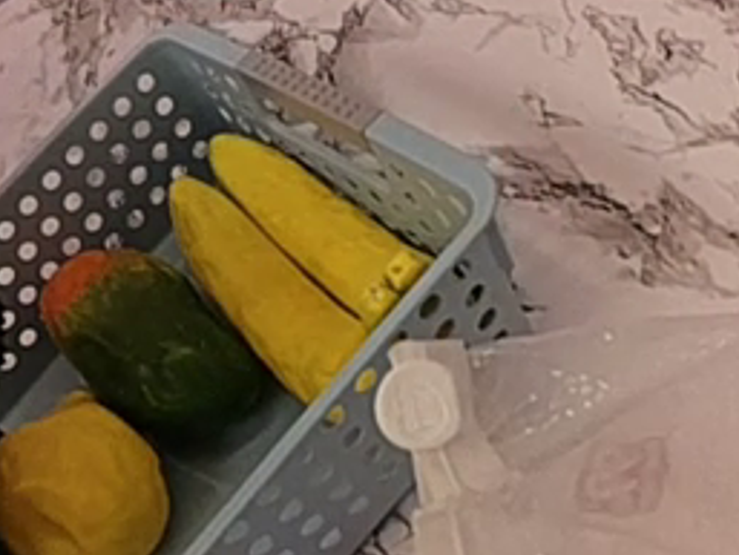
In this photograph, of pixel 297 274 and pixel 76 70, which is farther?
pixel 76 70

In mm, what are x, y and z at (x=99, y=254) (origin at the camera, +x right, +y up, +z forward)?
(-115, 10, 413)

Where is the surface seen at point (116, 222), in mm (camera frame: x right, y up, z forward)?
(-117, 26, 449)

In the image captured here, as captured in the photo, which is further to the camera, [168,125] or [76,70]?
[76,70]

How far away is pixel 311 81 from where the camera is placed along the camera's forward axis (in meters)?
0.36

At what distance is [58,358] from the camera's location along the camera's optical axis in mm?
452

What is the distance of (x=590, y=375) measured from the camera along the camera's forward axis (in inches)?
13.14

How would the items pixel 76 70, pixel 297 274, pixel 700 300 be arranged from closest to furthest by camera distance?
pixel 700 300 → pixel 297 274 → pixel 76 70

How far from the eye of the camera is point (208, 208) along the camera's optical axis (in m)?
0.40

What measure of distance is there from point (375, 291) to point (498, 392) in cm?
5.8

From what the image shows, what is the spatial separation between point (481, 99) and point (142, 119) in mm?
153

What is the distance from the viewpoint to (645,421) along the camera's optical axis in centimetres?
31.5

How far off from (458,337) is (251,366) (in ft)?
0.32

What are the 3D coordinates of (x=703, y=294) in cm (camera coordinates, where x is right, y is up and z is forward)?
(12.0, -0.6, 34.5)

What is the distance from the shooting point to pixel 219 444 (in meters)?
0.39

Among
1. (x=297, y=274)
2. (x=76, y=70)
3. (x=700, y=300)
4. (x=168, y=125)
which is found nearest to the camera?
(x=700, y=300)

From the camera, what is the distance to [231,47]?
39.4 centimetres

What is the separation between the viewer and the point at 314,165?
1.335 ft

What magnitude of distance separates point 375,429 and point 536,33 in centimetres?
23.1

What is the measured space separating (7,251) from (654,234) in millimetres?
273

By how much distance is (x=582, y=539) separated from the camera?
0.985ft

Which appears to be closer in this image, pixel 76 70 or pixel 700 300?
pixel 700 300

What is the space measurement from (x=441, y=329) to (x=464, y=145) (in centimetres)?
14.3
